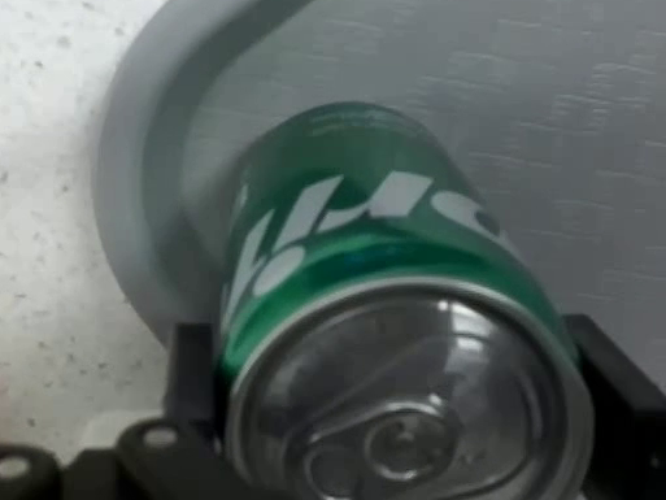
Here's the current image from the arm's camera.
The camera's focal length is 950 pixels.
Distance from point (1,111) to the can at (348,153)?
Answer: 3.7 in
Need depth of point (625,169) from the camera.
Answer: 9.5 in
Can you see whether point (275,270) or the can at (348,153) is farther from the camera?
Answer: the can at (348,153)
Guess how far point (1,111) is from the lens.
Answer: 8.9 in
